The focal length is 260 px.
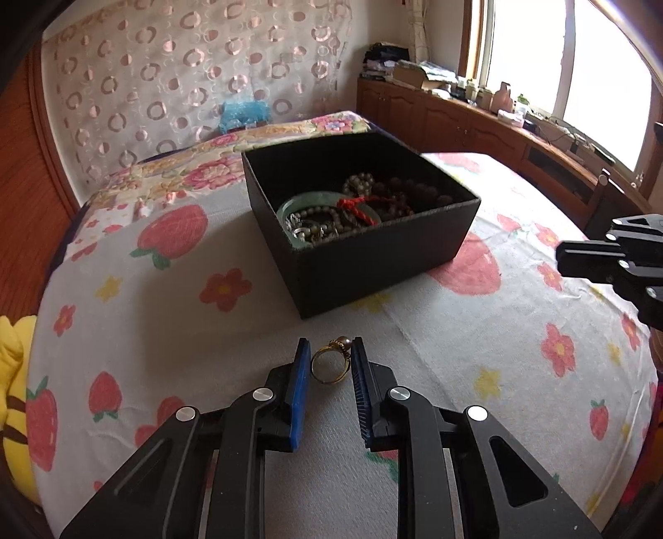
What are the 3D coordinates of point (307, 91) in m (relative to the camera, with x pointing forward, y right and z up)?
(1.570, -0.183, 1.485)

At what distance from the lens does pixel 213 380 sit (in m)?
0.12

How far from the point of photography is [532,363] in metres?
0.13

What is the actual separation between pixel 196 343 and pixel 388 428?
0.386ft

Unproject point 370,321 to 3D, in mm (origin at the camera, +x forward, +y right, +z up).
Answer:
(148, 23, -23)

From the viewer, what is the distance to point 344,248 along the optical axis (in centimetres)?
11.3

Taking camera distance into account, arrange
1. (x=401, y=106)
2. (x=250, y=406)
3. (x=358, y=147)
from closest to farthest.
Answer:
(x=250, y=406) → (x=358, y=147) → (x=401, y=106)

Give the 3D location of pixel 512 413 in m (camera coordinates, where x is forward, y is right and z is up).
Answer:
(0.107, 0.107, -0.077)

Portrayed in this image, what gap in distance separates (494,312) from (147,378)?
0.754 ft

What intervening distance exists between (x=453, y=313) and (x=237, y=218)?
0.19m

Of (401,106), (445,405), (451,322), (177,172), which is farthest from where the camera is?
(401,106)

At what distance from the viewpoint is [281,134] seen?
106.2cm

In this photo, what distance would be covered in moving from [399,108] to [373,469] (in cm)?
195.9

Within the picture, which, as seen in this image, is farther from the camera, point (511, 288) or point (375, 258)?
point (511, 288)

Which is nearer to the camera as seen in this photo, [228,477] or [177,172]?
[228,477]

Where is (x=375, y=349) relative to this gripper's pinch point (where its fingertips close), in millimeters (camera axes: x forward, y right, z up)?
(6, 25, -2)

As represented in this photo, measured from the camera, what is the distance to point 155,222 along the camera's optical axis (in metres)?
0.21

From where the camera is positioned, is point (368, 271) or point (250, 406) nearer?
point (250, 406)

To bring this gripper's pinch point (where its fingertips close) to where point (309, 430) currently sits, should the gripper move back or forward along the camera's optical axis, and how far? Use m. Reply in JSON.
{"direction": "back", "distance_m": 0.023}

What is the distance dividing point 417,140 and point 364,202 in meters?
1.66

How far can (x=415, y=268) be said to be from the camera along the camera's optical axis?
0.16 metres

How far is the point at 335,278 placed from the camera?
12.7cm

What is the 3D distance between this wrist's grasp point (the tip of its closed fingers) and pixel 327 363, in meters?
0.009

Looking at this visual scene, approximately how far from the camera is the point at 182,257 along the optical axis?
0.18 metres

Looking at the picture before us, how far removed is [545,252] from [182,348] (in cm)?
33.0

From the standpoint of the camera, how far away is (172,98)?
1.17m

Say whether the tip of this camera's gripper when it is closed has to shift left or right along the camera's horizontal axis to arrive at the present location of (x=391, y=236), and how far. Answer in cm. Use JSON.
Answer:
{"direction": "right", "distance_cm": 3.0}
